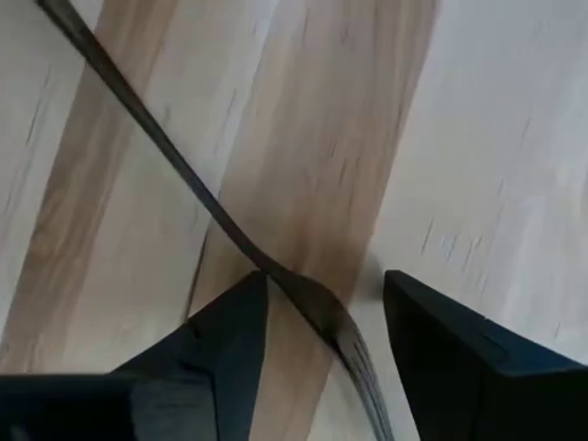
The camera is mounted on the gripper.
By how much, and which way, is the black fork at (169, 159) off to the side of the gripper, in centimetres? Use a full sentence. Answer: Compared with the fingertips, the black fork at (169, 159) sits off to the side by 4.1 centimetres left.
